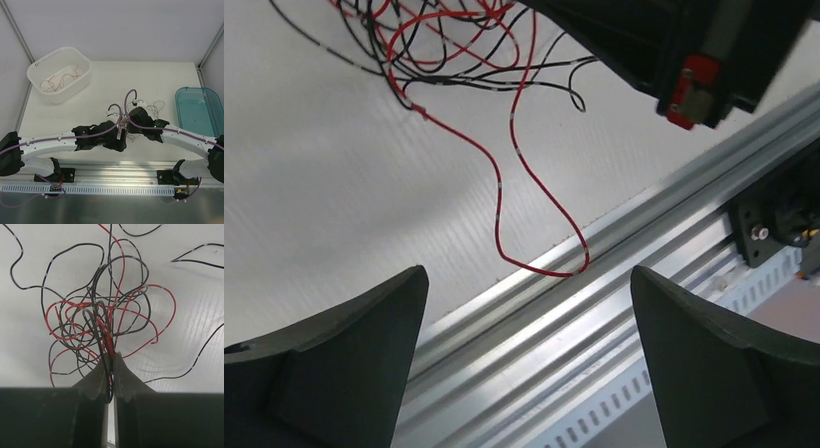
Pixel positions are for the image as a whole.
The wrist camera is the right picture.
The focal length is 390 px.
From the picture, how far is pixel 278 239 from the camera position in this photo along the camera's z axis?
205 millimetres

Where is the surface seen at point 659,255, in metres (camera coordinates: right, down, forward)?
(0.107, 0.025, 0.305)

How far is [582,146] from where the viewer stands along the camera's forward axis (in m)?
0.258

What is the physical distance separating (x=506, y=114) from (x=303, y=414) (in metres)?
0.196

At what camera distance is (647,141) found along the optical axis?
27.8cm

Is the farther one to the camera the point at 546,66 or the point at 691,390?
the point at 546,66

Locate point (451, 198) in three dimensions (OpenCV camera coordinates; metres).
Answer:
(-0.044, -0.015, 0.234)

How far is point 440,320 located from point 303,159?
0.406 ft

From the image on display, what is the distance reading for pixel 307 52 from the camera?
19.2 centimetres

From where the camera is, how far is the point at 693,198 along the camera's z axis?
0.311 metres

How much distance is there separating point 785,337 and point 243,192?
23.2cm

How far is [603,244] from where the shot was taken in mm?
284

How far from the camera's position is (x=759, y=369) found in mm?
64

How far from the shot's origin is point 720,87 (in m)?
0.089

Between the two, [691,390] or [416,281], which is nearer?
[691,390]

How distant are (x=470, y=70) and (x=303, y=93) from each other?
3.44 inches

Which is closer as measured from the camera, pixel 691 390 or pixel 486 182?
pixel 691 390
